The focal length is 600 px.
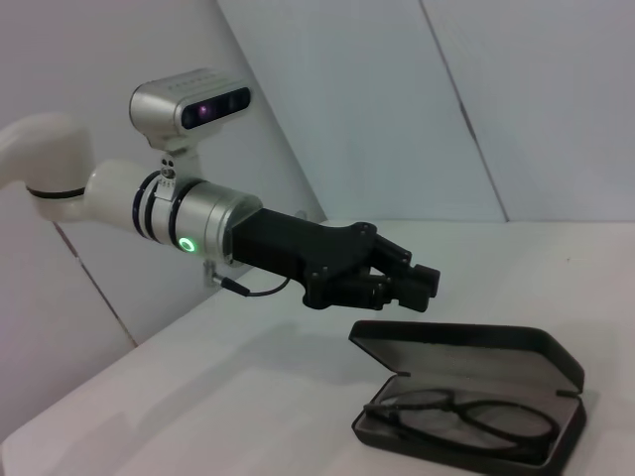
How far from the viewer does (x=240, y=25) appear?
2.821ft

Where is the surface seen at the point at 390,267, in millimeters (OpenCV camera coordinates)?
(48, 20, 436)

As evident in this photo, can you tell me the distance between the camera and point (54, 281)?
0.800m

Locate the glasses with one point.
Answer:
[457,405]

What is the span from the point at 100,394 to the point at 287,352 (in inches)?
10.54

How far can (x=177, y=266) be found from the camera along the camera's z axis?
2.934ft

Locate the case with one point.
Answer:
(466, 348)

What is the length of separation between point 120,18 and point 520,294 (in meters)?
0.615

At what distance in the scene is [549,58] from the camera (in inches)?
21.68

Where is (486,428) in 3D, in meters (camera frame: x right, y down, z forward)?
(0.112, 0.131, 0.419)

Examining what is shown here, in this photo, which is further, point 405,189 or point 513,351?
point 405,189

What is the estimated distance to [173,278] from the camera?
35.13 inches

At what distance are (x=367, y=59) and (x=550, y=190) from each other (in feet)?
0.847

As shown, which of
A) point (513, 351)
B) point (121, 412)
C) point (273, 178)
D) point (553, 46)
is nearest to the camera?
point (513, 351)

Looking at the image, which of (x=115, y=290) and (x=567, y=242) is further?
(x=115, y=290)

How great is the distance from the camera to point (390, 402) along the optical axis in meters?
0.485

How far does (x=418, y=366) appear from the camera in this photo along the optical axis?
0.473 m

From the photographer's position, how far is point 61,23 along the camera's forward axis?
768 mm

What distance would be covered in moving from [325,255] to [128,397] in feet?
1.356
